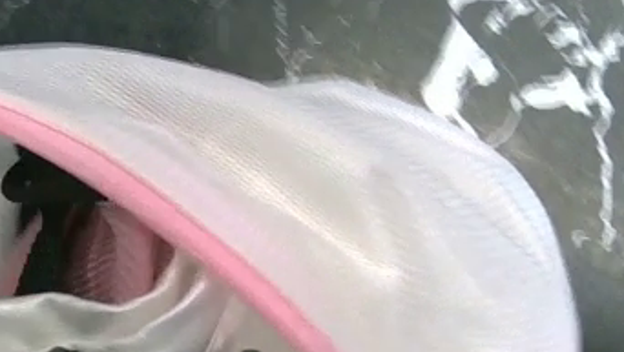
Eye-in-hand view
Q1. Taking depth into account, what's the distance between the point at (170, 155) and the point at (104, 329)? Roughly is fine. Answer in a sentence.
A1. The distance separating the point at (170, 155) and the point at (104, 329) is roughly 37 mm.

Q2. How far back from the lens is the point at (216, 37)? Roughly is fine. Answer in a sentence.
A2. From where the picture was taken, the point at (216, 37) is about 253 mm away.

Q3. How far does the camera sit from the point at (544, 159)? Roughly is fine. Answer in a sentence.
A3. From the look of it, the point at (544, 159) is 251 mm from the camera.

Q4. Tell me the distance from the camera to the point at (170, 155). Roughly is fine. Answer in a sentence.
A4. In camera coordinates, the point at (170, 155) has a depth of 158 mm.

